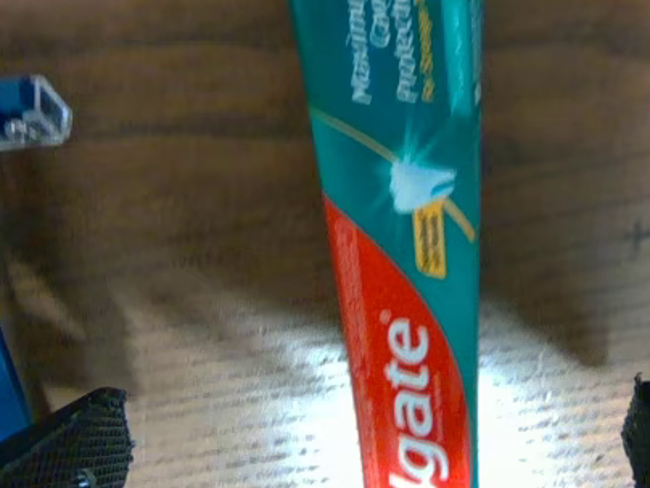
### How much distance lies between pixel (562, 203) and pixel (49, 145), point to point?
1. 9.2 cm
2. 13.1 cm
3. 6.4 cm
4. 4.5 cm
1.

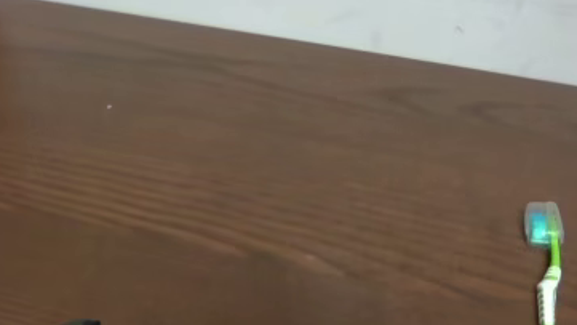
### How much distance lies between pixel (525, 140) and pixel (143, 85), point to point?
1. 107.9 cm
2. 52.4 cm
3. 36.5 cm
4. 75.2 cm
3.

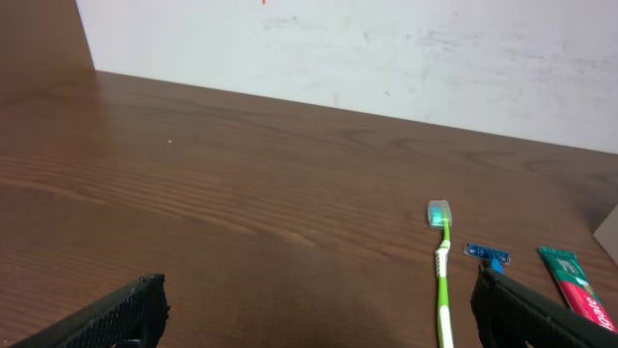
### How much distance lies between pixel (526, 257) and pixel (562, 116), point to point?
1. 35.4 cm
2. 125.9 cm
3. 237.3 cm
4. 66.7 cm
1.

